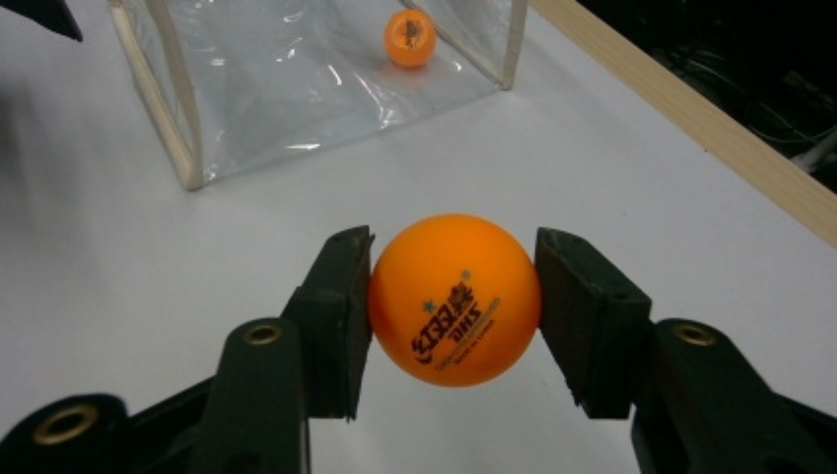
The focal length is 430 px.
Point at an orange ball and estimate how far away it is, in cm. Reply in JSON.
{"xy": [455, 287], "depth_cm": 8.2}
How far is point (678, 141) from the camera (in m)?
0.328
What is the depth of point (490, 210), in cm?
26.9
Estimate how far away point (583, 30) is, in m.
0.444
